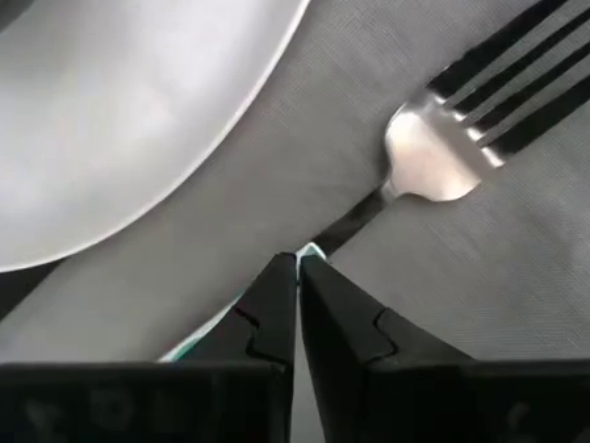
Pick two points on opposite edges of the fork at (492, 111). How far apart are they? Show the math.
Actual size ~ 2.7 cm
Opposite edges: (454, 62), (521, 149)
Size in the image = sqrt((521 - 454)**2 + (149 - 62)**2) = 110 px
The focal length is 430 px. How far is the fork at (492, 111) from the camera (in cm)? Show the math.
Distance = focal length * actual size / size in the image = 430 * 2.7 / 110 = 10.6 cm
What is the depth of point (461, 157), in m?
0.109
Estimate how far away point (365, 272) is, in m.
0.121
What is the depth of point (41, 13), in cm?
13.4
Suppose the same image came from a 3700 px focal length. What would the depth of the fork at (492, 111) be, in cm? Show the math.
Distance = focal length * actual size / size in the image = 3700 * 2.7 / 110 = 90.8 cm
